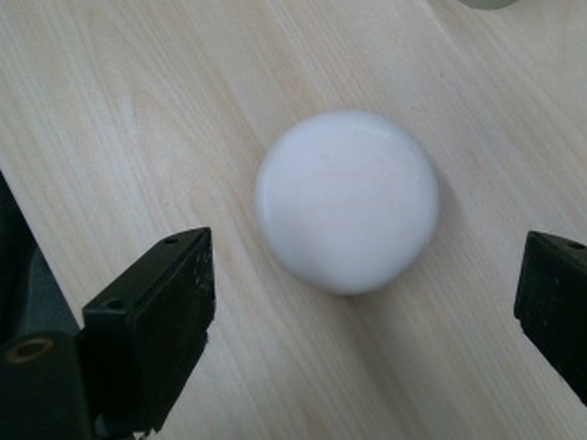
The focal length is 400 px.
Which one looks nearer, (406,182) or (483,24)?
(406,182)

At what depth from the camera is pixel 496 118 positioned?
0.162 meters

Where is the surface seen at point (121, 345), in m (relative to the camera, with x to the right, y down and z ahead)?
(-0.027, 0.020, 0.066)

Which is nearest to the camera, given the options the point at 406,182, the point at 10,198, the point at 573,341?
the point at 573,341

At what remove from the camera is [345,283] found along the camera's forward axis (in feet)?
0.430

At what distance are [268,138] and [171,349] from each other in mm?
113

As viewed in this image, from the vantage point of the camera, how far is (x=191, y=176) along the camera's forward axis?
0.175 metres

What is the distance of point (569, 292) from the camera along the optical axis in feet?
0.243

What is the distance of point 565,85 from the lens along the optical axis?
16.0 cm

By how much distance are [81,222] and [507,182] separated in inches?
7.13

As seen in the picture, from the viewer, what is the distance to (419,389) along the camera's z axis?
0.157m

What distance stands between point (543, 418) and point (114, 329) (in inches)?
6.51

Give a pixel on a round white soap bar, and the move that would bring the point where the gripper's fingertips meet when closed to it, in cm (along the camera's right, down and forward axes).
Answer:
(347, 198), offset (0.0, -1.3, 1.9)

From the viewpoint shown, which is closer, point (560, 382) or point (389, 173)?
point (389, 173)

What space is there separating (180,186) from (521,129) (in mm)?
147

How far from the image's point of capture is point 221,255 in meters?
0.170

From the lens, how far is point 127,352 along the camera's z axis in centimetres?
6.6

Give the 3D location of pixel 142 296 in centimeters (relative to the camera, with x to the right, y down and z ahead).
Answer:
(-2.5, 1.3, 6.9)
